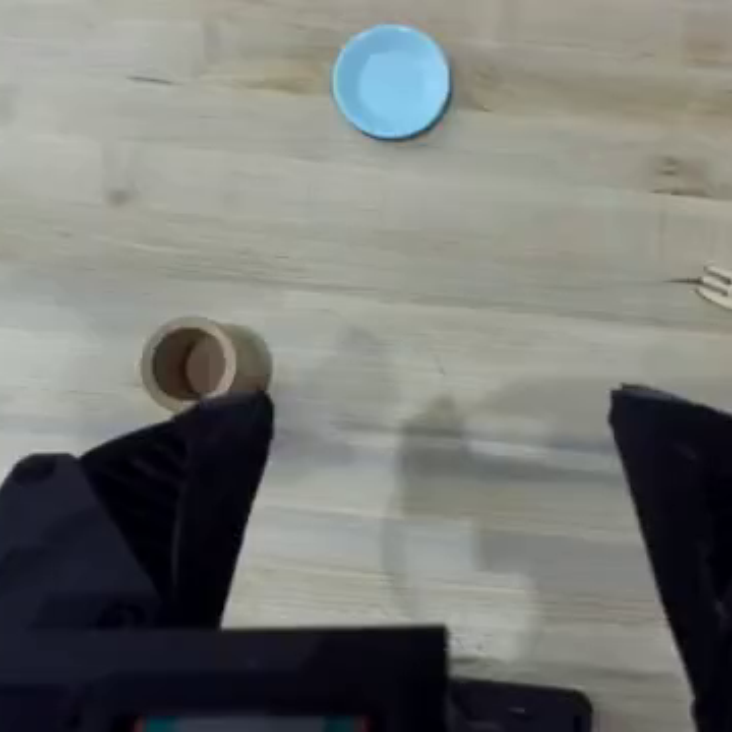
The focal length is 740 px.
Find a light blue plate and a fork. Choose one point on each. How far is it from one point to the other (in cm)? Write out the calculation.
Light blue plate: at (393, 68), depth ≈ 50.9 cm
Fork: at (726, 287), depth ≈ 49.9 cm
Gap across the image ≈ 27.0 cm
Depth gap = 50.9 − 49.9 = 1.0 cm
Total distance = √(gap across the image² + depth gap²) = √(27.0² + 1.0²) = 27.0 cm
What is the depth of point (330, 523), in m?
0.49
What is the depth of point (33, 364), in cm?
50.2
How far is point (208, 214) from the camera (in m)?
0.51
